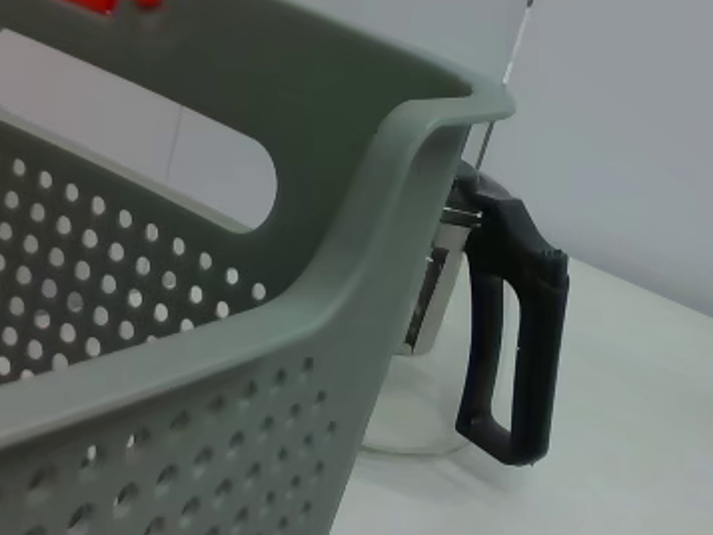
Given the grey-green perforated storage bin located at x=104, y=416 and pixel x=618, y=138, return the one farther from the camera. Pixel x=618, y=138 sits farther back.
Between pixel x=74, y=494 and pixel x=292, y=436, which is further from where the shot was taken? My answer is pixel x=292, y=436.
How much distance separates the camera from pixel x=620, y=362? I'd estimate 70.4 cm.
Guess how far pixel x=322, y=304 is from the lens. It's 21.4 cm away.
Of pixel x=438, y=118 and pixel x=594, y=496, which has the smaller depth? I'd say pixel x=438, y=118.
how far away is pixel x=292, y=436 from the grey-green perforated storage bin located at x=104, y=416 Around 7.9 cm, point to point.
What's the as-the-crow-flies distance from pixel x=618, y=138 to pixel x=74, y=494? 74.0 cm
